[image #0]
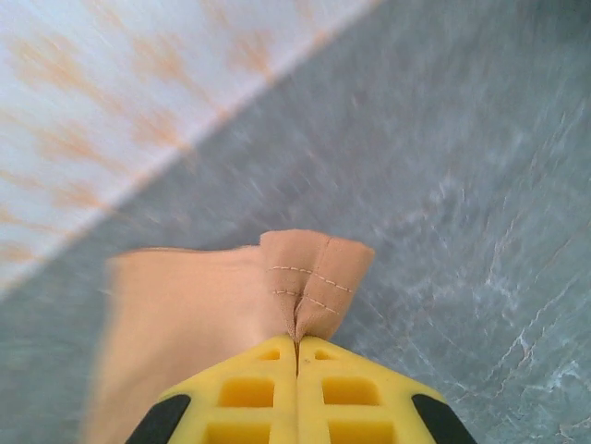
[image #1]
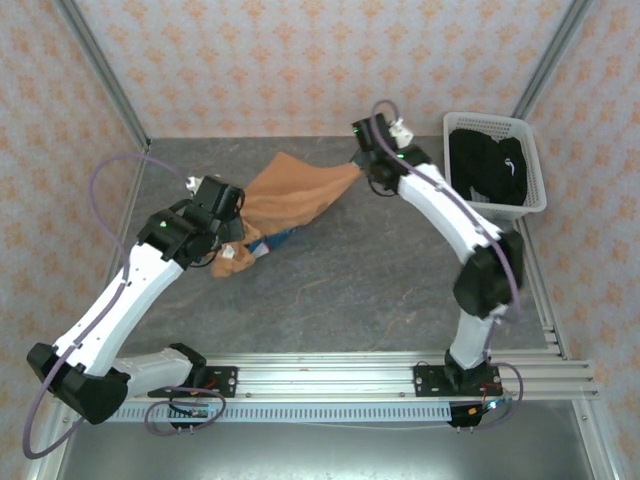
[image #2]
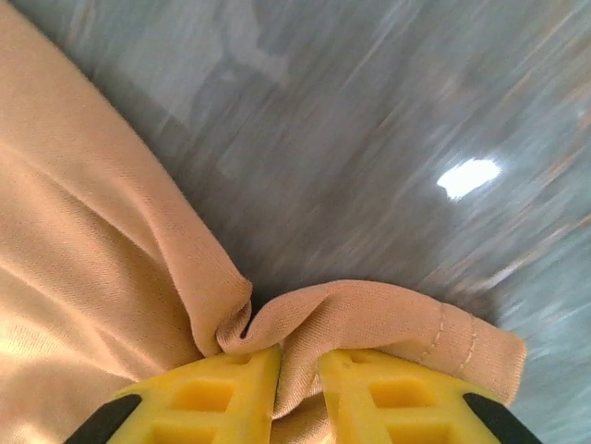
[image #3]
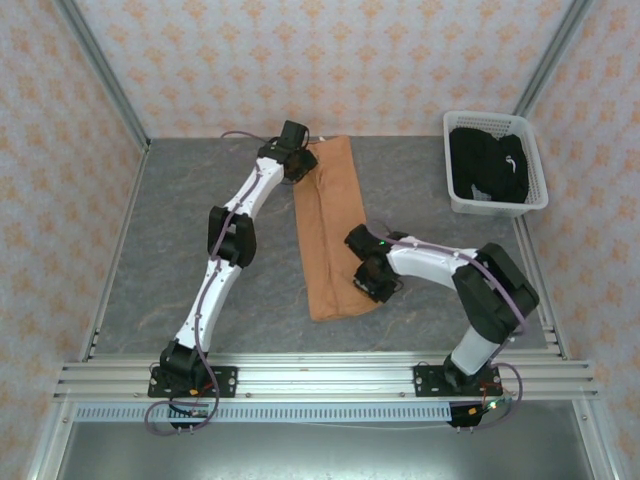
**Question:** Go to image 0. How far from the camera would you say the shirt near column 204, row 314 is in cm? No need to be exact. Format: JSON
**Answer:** {"result_cm": 37}

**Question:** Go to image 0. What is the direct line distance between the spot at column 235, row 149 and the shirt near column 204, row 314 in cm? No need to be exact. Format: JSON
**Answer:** {"result_cm": 18}

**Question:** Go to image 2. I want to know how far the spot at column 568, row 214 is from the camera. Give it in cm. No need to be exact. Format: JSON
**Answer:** {"result_cm": 7}

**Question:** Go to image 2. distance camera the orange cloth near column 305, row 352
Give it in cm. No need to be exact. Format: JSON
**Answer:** {"result_cm": 8}

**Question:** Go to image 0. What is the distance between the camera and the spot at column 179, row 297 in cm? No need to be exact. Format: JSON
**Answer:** {"result_cm": 39}

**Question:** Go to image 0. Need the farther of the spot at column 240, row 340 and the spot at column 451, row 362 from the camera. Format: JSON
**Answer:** {"result": "spot at column 240, row 340"}

